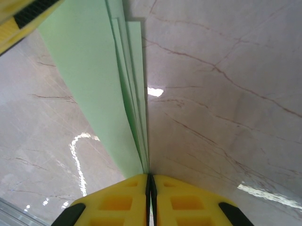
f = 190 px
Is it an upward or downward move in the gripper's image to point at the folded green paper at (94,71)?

up

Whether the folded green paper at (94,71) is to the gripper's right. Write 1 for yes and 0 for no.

0

